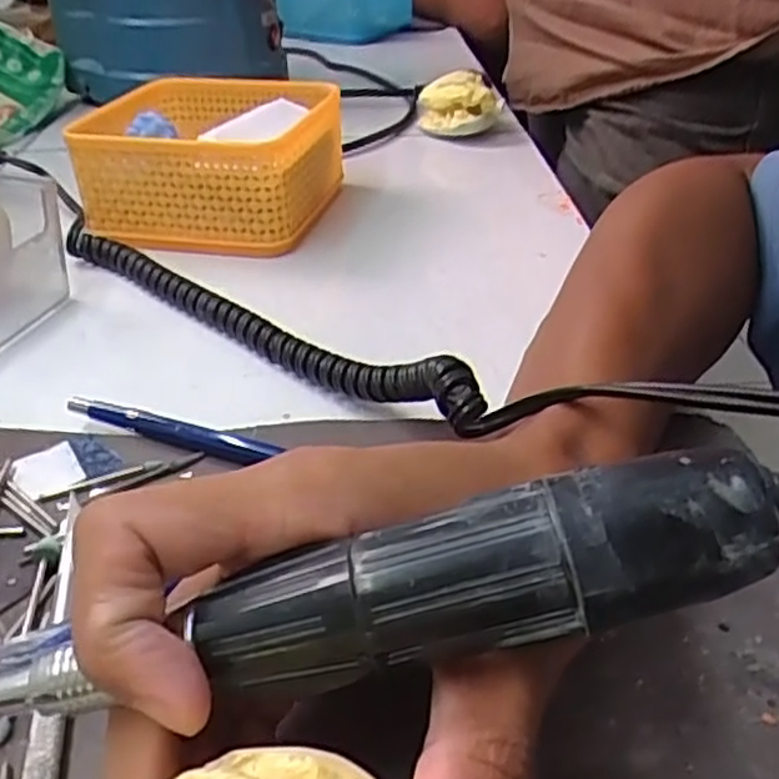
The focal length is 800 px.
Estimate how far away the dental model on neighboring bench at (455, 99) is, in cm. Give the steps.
Endpoints: (417, 103), (503, 103)
True size ≈ 6.8 cm
Size in the image = 503 − 417 = 86 px
Distance = focal length × true size / size in the image = 800 × 6.8 / 86 = 63.3 cm
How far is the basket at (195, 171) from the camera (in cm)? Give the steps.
Endpoints: (71, 164), (343, 169)
True size ≈ 16.7 cm
Size in the image = √((343 − 71)² + (169 − 164)²) = 272 px
Distance = focal length × true size / size in the image = 800 × 16.7 / 272 = 49.1 cm
